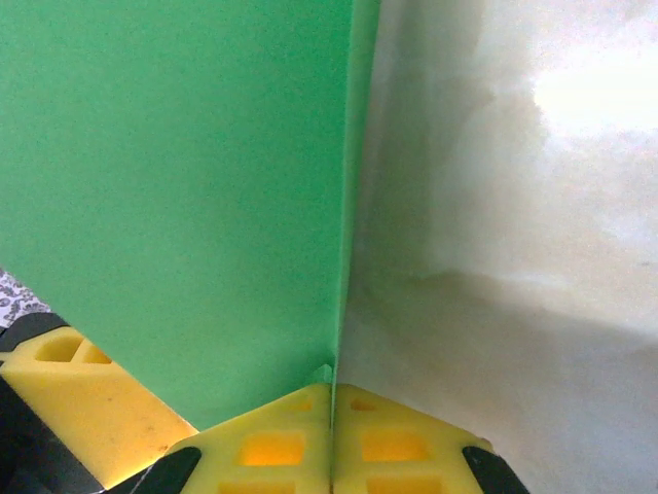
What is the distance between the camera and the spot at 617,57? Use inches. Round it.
About 2 inches from the camera.
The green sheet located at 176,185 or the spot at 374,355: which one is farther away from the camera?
The spot at 374,355, I'd say.
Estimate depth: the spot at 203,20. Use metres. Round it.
Approximately 0.07 metres.
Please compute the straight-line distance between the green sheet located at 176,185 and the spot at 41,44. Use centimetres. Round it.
3 centimetres
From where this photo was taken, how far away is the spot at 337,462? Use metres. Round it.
I'd say 0.06 metres.
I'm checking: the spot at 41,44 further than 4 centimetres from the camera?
Yes.
